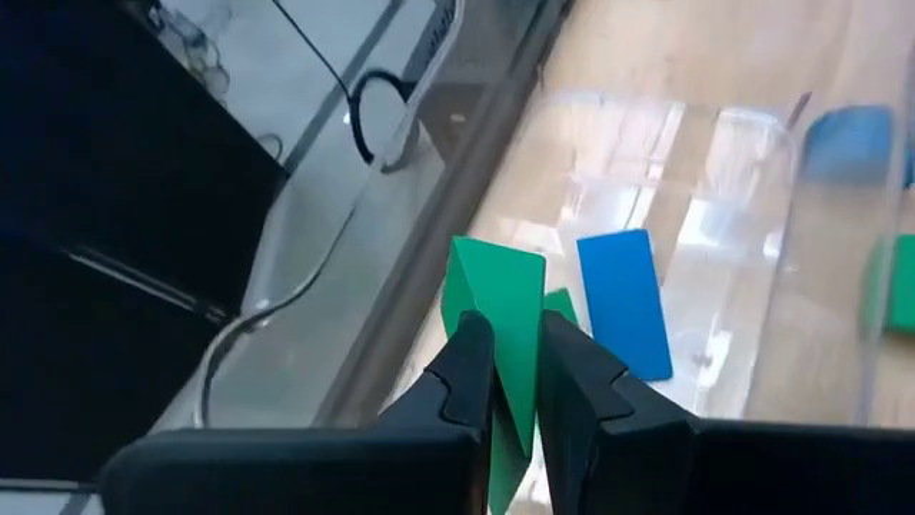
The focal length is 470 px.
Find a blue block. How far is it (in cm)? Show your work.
Pixel: (615, 255)
Edges: (589, 315), (659, 302)
Apparent size = sqrt((659 - 589)^2 + (315 - 302)^2) = 71 px
Real size ≈ 2.9 cm
Distance = focal length * real size / apparent size = 470 * 2.9 / 71 = 19.2 cm
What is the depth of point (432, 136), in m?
0.228
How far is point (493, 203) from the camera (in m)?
0.262
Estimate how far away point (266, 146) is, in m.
1.667
